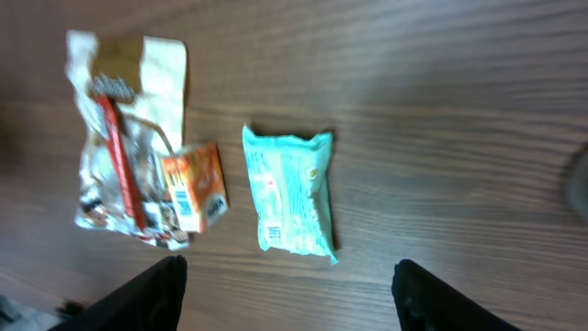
Which is safer from a crop that removes the top part of the photo, the barcode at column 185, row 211 or the teal packet at column 287, row 159?
the barcode
Scrolling through this picture from its upper end, which of the teal packet at column 287, row 159 or the barcode do you come across first?
the teal packet
Should a centred tool travel towards or away from the left side of the frame to grab the barcode?
towards
Moving a pointer rightward across the image, is the barcode reached after the teal packet at column 287, row 159?
no
